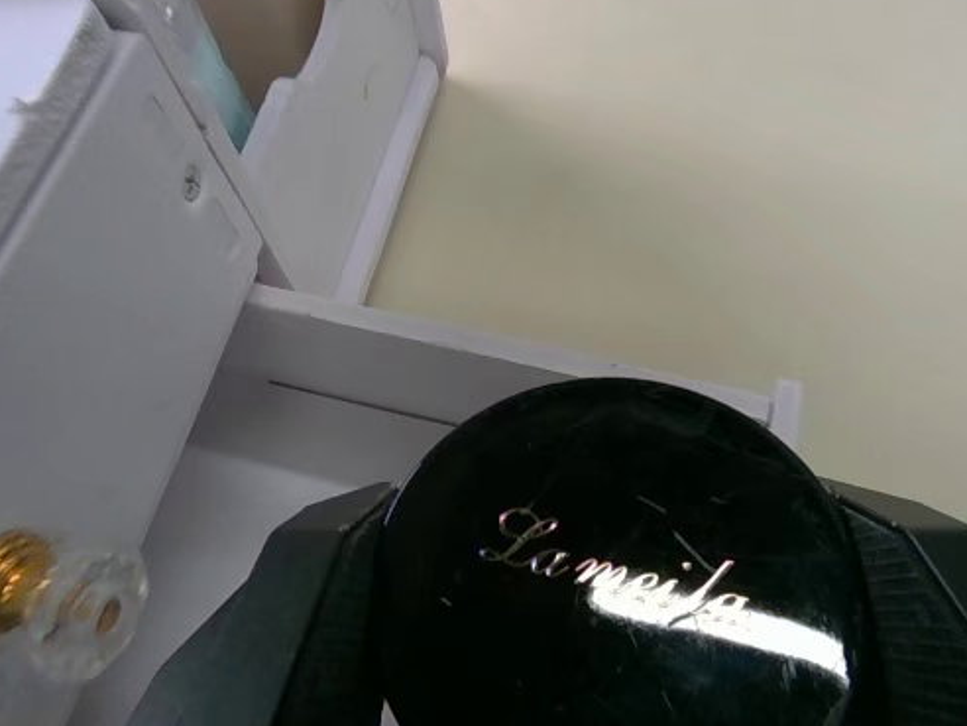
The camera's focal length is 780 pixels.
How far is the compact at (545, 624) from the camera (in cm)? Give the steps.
True size ≈ 4.7 cm
Edges: (376, 624), (859, 624)
Apparent size = 859 − 376 = 483 px
Distance from the camera = focal length × true size ÷ apparent size = 780 × 4.7 ÷ 483 = 7.6 cm
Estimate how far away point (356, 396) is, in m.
0.172
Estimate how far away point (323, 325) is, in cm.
14.8
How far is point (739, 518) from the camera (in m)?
0.079
